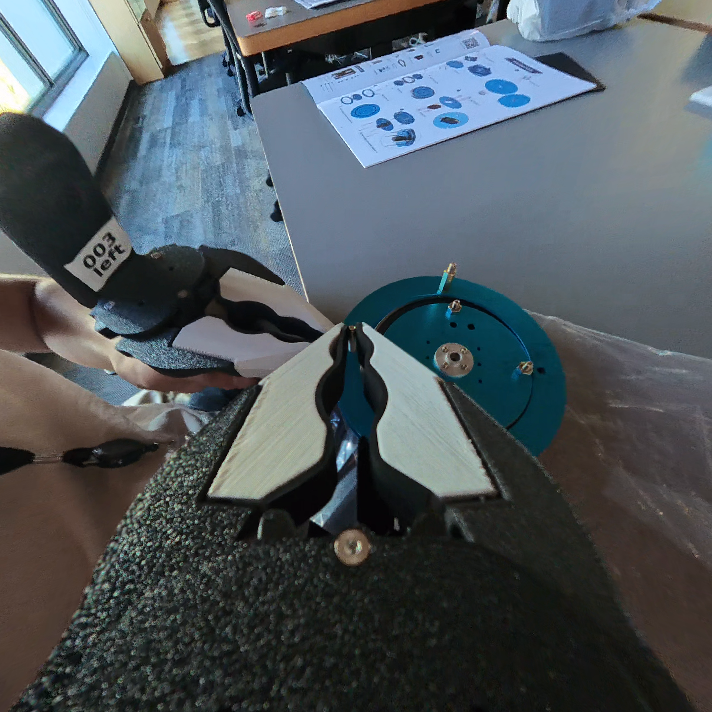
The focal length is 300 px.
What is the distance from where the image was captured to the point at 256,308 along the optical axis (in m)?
0.19

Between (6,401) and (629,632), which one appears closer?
(629,632)

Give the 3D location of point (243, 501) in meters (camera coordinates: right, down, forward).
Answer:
(-0.024, 0.031, 0.063)

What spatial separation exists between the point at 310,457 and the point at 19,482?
25.4 cm

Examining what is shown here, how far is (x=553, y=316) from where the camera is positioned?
198 millimetres

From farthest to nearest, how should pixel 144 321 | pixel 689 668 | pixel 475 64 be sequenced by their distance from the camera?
pixel 475 64 > pixel 144 321 > pixel 689 668

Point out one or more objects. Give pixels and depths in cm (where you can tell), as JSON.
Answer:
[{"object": "small brass screw post", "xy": [351, 336]}, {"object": "printed instruction sheet", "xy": [443, 96], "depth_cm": 38.9}]

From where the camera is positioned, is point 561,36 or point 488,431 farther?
point 561,36

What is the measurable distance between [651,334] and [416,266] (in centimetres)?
15.6

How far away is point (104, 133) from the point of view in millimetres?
2491

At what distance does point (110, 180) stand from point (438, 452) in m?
3.12

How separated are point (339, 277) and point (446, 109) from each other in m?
0.30

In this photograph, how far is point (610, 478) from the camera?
0.14 meters

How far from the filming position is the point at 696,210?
8.96 inches

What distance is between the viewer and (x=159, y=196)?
1984 mm

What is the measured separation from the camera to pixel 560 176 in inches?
10.80

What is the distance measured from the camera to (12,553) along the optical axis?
0.576ft

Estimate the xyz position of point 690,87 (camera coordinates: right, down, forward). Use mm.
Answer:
(358, -288, 320)
